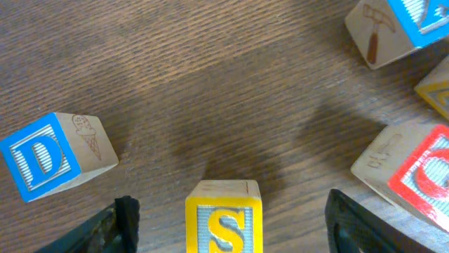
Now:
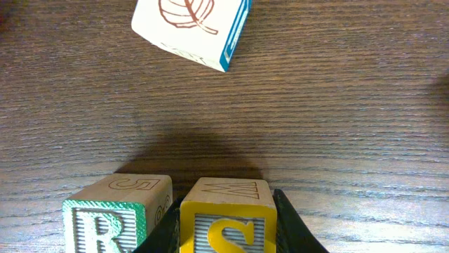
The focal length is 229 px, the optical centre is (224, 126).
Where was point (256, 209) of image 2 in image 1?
moved
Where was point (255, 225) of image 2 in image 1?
moved
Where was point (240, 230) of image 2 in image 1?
moved
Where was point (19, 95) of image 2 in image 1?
out of view
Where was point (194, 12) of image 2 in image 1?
out of view
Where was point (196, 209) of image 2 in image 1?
moved
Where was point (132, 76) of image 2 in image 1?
out of view
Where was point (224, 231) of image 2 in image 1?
moved
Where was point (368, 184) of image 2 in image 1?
out of view
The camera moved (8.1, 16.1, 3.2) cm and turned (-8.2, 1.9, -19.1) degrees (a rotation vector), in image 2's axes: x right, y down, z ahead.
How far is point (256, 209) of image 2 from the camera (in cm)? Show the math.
Match in image 1: it moved, so can't triangulate
Depth by eye ≈ 7.3 cm
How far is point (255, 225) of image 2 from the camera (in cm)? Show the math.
Match in image 1: it moved, so can't triangulate
Depth by eye ≈ 7.3 cm
